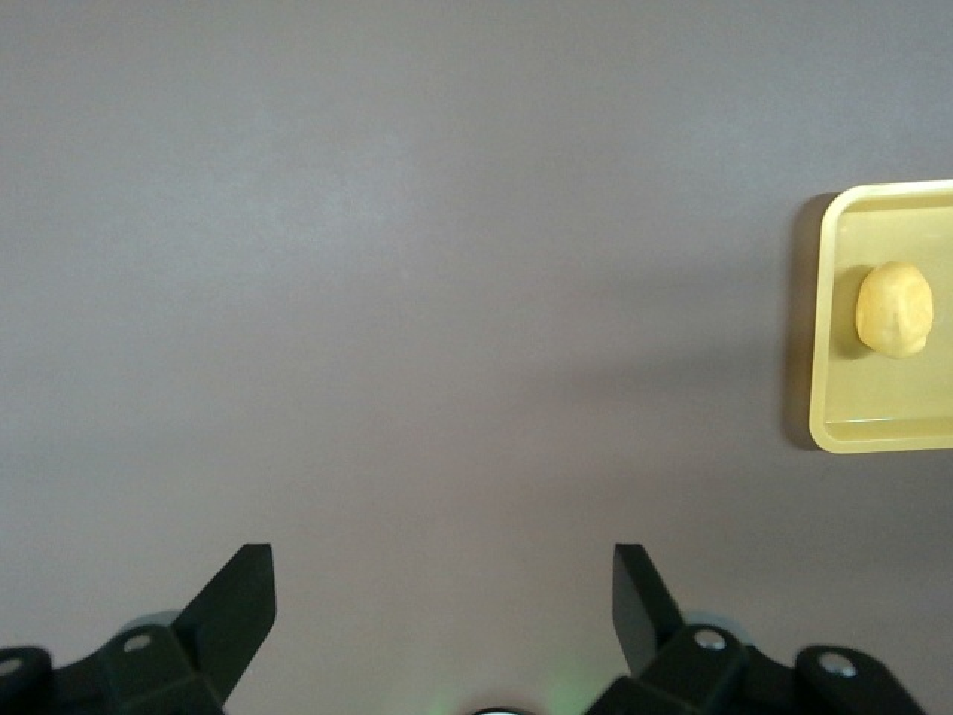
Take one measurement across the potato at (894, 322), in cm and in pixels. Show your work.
Physical size: about 9.1 cm
Endpoints: (894, 262), (894, 358)
Size in pixels = 358 - 262 = 96 px
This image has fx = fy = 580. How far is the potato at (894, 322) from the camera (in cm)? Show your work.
Depth = focal length * physical size / size in pixels = 580 * 9.1 / 96 = 55.0 cm
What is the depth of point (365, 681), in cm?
67.8
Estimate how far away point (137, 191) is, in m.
0.571
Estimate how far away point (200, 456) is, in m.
0.628
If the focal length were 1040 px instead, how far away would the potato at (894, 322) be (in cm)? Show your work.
Depth = focal length * physical size / size in pixels = 1040 * 9.1 / 96 = 98.6 cm
